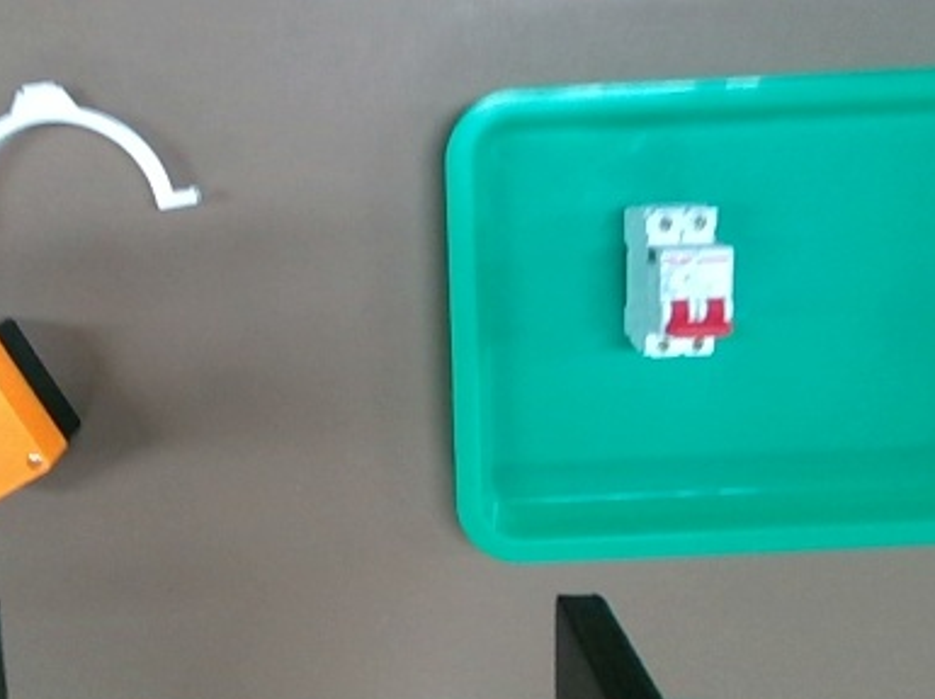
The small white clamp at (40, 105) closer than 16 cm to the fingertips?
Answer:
No
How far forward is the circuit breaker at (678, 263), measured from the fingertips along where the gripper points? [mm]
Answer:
Roughly 300 mm
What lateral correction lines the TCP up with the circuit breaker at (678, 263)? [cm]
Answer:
17.9 cm right
